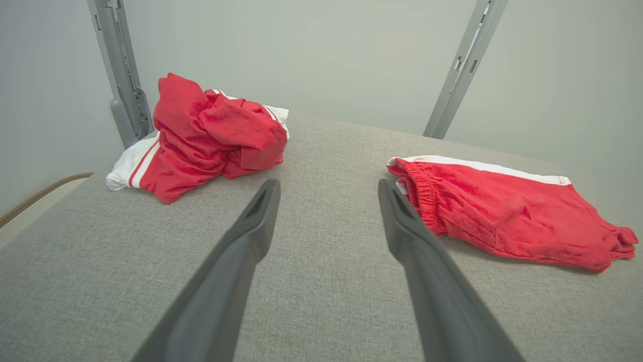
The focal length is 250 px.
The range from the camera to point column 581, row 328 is 21.4 cm.
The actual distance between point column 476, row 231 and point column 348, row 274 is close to 13.4 cm.
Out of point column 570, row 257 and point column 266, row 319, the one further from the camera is point column 570, row 257.
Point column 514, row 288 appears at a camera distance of 23.6 cm.
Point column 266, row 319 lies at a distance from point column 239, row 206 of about 12.1 cm.
